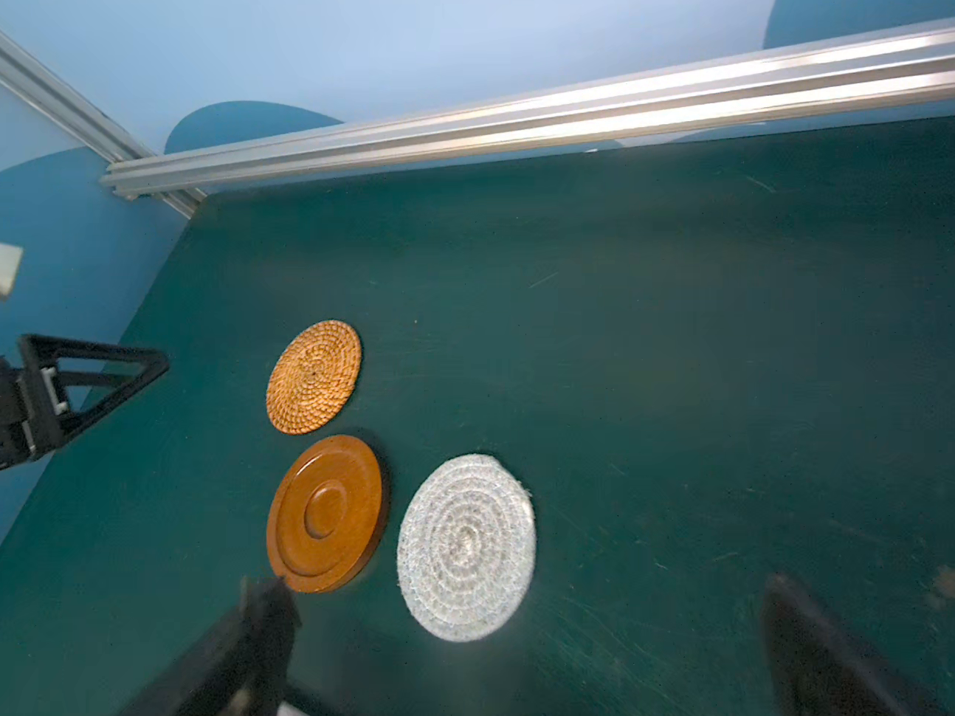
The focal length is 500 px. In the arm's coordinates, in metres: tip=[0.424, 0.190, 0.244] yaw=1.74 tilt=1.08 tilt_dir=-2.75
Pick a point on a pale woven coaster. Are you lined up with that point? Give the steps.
Pale woven coaster: pixel (469, 523)
Spot straight below the gripper: (667, 638)
Offset right in the picture ~ -0.123 m
Offset up in the picture ~ 0.067 m
Picture right, in the arm's axes = (cos(yaw), sin(yaw)) = (cos(1.74), sin(1.74)) = (-0.168, 0.986)
Picture up, in the arm's axes = (-sin(yaw), cos(yaw)) = (-0.986, -0.168)
Move = offset right * picture right + offset up * picture up = -0.123 * (-0.168, 0.986) + 0.067 * (-0.986, -0.168) = (-0.045, -0.133) m
Goal = tip + move = (0.424, 0.190) + (-0.045, -0.133) = (0.379, 0.057) m
Length of the move = sqrt((-0.045)**2 + (-0.133)**2) = 0.140 m
Lined up (within 0.02 m)? 0.140 >= 0.02, so no
